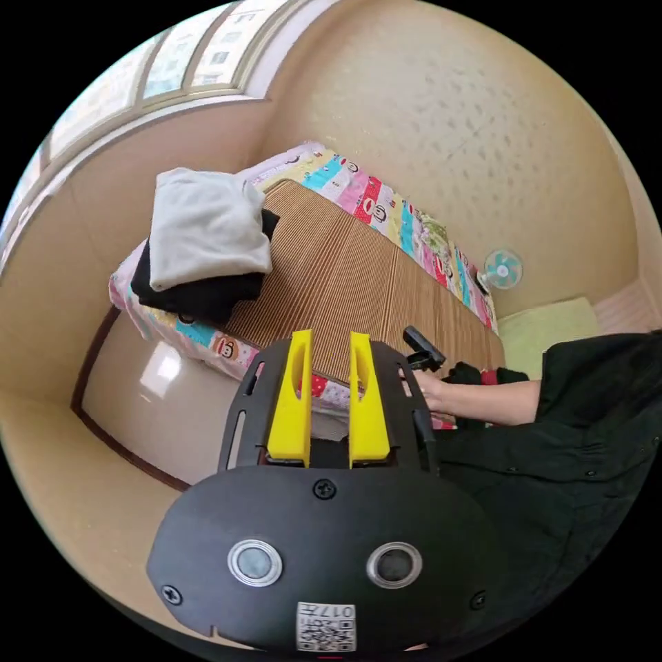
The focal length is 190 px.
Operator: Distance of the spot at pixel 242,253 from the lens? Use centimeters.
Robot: 34.9
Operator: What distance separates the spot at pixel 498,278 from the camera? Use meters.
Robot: 1.308
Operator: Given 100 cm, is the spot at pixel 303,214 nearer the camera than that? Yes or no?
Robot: Yes.
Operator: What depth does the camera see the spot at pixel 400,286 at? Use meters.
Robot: 0.864
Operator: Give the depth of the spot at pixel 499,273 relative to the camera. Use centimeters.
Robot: 127.6
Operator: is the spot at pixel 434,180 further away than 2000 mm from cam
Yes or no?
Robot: No.
